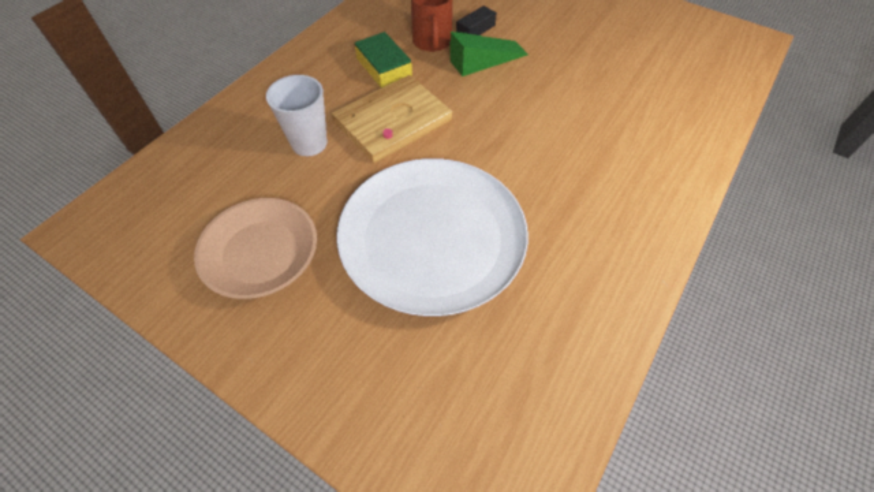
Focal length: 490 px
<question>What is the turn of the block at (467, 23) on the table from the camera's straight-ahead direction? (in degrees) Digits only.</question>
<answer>45</answer>
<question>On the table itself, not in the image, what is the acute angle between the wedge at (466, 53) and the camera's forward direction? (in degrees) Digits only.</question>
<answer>63</answer>
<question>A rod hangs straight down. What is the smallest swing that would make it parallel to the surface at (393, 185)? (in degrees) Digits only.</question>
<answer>70</answer>
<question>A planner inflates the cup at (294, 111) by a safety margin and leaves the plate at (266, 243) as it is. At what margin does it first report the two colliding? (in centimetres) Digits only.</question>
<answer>9</answer>
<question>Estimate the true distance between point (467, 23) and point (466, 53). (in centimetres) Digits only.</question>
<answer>10</answer>
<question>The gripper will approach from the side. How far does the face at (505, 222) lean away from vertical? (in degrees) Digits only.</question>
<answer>70</answer>
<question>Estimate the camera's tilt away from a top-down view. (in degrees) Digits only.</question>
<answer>33</answer>
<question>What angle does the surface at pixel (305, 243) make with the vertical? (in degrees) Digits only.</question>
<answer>58</answer>
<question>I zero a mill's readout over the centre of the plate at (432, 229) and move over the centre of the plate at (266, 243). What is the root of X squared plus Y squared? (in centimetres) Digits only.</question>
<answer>22</answer>
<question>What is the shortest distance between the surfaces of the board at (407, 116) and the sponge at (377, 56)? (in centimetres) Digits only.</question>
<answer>1</answer>
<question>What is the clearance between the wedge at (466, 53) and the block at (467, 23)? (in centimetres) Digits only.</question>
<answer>3</answer>
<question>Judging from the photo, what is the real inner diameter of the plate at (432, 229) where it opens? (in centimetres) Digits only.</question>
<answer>23</answer>
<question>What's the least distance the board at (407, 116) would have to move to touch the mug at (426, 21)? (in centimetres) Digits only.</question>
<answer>6</answer>
